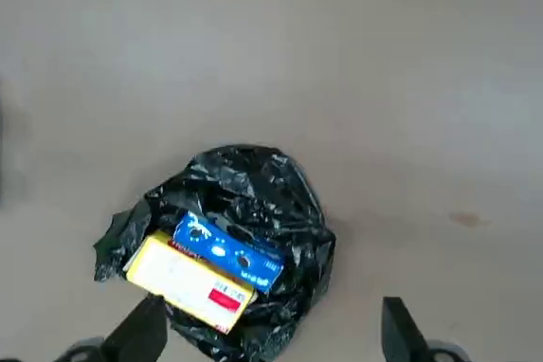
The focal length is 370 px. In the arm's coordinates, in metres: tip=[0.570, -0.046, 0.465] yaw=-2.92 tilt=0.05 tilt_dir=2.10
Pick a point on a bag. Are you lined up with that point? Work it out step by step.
Bag: pixel (275, 207)
Spot straight below the gripper: (290, 167)
Offset right in the picture ≈ -0.021 m
Offset up in the picture ≈ -0.048 m
Picture right, in the arm's axes = (cos(yaw), sin(yaw)) = (cos(-2.92), sin(-2.92)) = (-0.976, -0.220)
Picture up, in the arm's axes = (-sin(yaw), cos(yaw)) = (0.220, -0.976)
Move = offset right * picture right + offset up * picture up = -0.021 * (-0.976, -0.220) + (-0.048) * (0.220, -0.976) = (0.010, 0.051) m
Target = tip + move = (0.570, -0.046) + (0.010, 0.051) = (0.580, 0.005) m
Length of the move = sqrt(0.010^2 + 0.051^2) = 0.052 m
Lined up (within 0.02 m)? 0.052 >= 0.02, so no
